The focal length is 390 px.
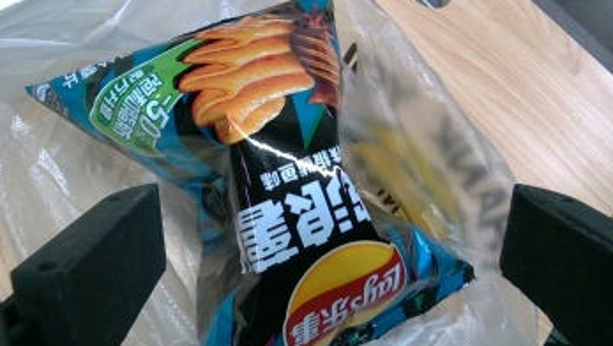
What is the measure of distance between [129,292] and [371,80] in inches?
7.38

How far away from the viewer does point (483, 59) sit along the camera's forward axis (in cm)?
34.4

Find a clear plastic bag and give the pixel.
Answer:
(446, 182)

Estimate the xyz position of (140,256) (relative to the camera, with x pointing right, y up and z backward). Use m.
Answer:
(-0.036, -0.018, -0.083)

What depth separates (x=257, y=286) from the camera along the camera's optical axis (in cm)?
13.9

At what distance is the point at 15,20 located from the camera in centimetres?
17.7

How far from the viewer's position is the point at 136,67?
162 millimetres

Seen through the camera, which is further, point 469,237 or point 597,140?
point 597,140

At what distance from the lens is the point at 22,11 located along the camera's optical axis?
176 mm

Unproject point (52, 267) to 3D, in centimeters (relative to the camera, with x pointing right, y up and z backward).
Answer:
(-4.0, -1.5, -6.0)

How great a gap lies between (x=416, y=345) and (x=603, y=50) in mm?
1584

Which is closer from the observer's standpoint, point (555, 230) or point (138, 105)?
point (555, 230)

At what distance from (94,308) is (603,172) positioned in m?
0.401

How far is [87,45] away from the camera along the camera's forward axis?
0.165m

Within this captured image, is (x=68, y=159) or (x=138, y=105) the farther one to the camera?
(x=68, y=159)

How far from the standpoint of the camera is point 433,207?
0.250 metres

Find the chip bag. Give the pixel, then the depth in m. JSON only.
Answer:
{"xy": [280, 202], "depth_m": 0.139}

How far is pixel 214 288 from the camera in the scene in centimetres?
17.2

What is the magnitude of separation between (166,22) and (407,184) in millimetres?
173
